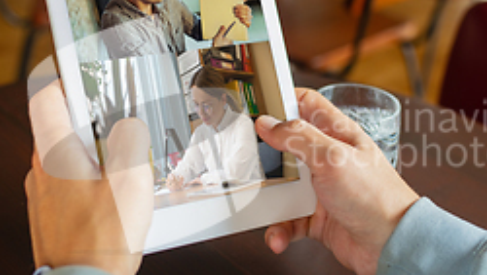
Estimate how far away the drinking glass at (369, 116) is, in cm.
75.2
